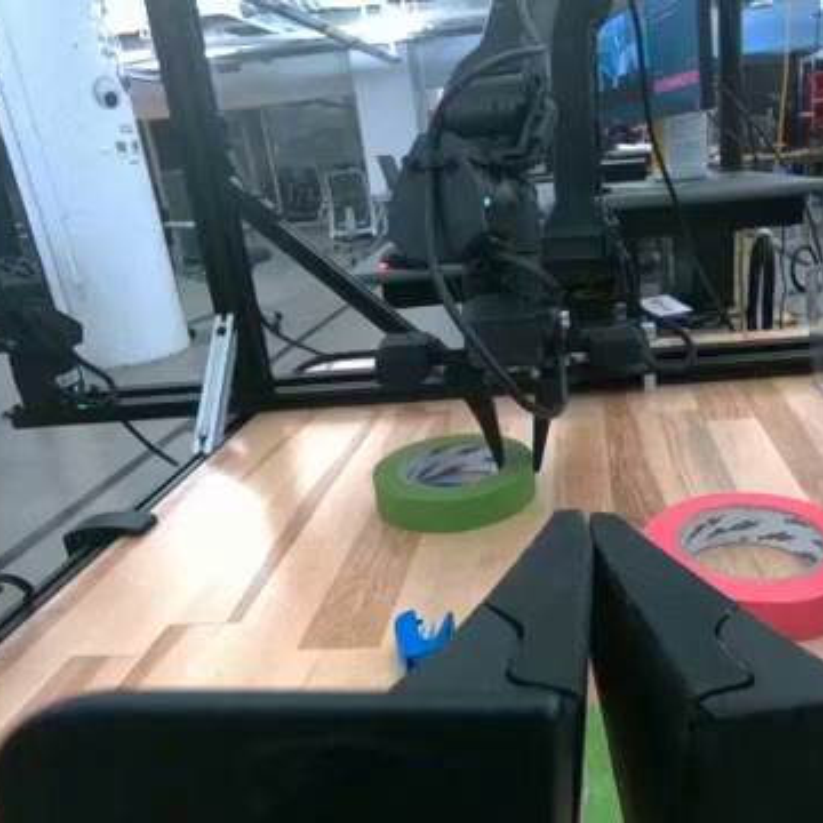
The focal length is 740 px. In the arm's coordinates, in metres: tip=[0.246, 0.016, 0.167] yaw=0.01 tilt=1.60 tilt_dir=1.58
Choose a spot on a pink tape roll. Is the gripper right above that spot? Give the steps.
Pink tape roll: at (808, 604)
Going straight down, the gripper lands: below the picture
Offset right in the picture ≈ 0.116 m
Offset up in the picture ≈ 0.213 m
Picture right, in the arm's axes = (cos(yaw), sin(yaw)) = (cos(0.01), sin(0.01)) = (1.000, 0.010)
Picture up, in the arm's axes = (-sin(yaw), cos(yaw)) = (-0.010, 1.000)
Move = offset right × picture right + offset up × picture up = 0.116 × (1.000, 0.010) + 0.213 × (-0.010, 1.000) = (0.114, 0.214) m
Target = tip + move = (0.246, 0.016) + (0.114, 0.214) = (0.360, 0.230) m
Distance to move = √(0.114² + 0.214²) = 0.242 m
Lined up (within 0.02 m)? 0.242 ≥ 0.02, so no
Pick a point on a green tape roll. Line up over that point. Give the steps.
Green tape roll: at (428, 501)
Going straight down, the gripper lands: below the picture
Offset right in the picture ≈ -0.087 m
Offset up in the picture ≈ 0.360 m
Picture right, in the arm's axes = (cos(yaw), sin(yaw)) = (cos(0.01), sin(0.01)) = (1.000, 0.010)
Picture up, in the arm's axes = (-sin(yaw), cos(yaw)) = (-0.010, 1.000)
Move = offset right × picture right + offset up × picture up = -0.087 × (1.000, 0.010) + 0.360 × (-0.010, 1.000) = (-0.091, 0.359) m
Target = tip + move = (0.246, 0.016) + (-0.091, 0.359) = (0.155, 0.375) m
Distance to move = √((-0.091)² + 0.359²) = 0.370 m
Lined up before moving (within 0.02 m)? 0.370 ≥ 0.02, so no
